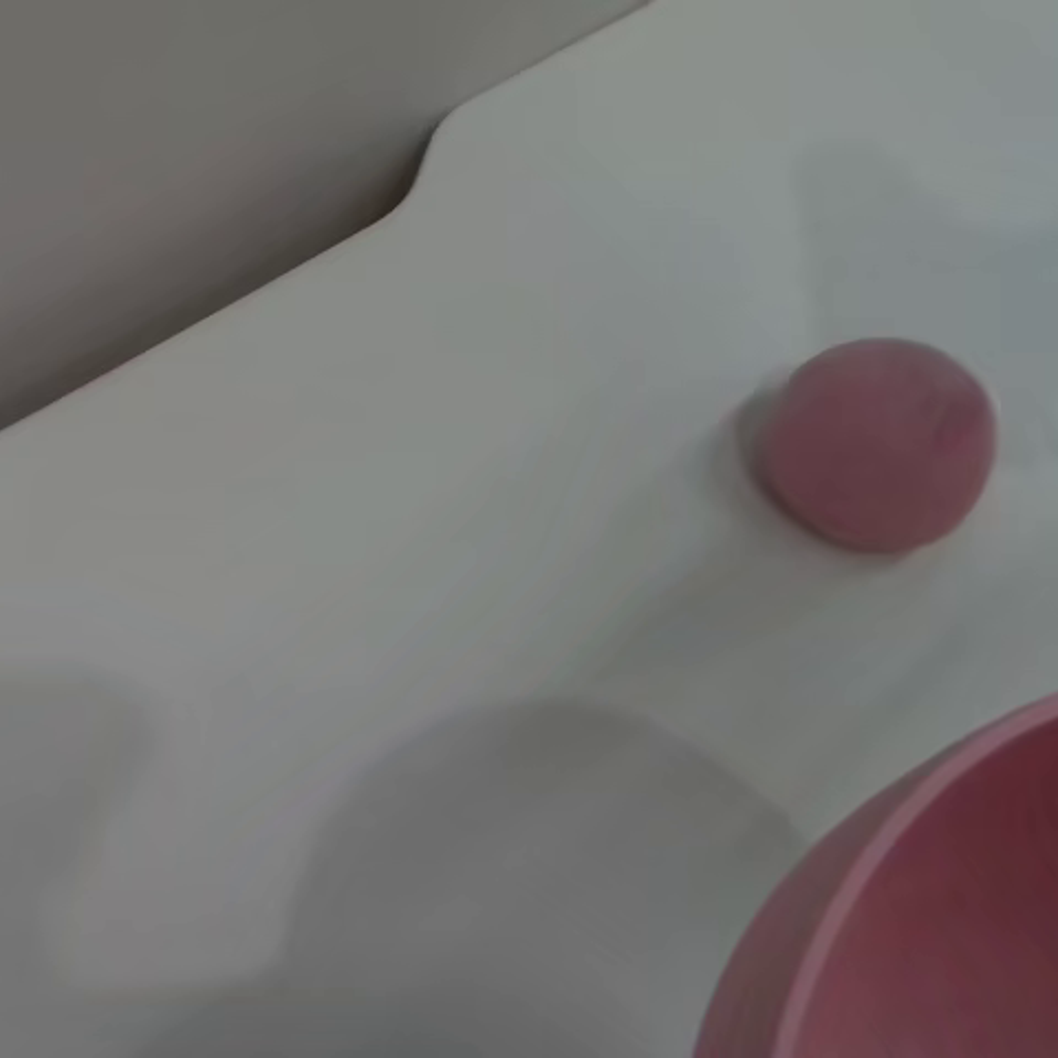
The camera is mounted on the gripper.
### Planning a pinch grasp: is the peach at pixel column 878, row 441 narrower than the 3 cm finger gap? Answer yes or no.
No

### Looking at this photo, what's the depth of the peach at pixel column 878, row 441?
Roughly 38.2 cm.

